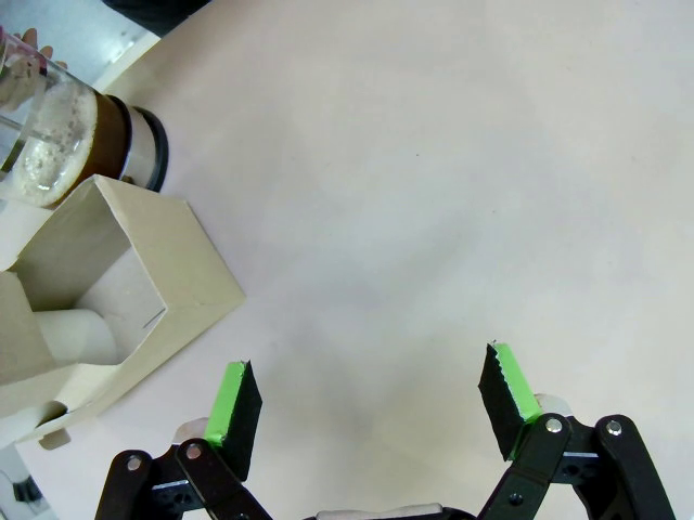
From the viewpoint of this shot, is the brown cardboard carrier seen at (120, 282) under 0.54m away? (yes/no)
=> yes
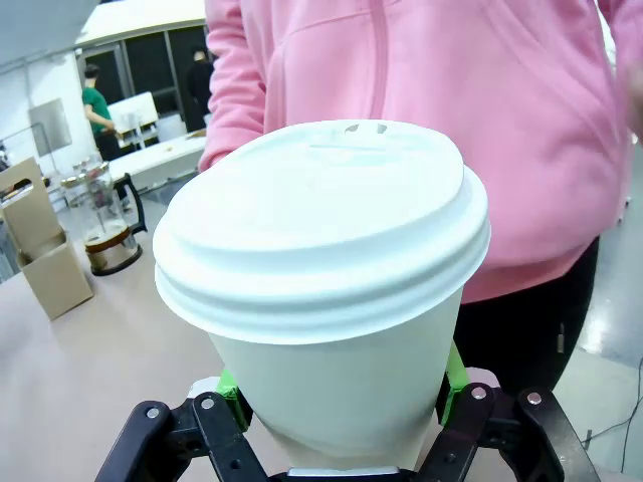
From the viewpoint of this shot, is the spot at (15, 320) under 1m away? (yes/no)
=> yes
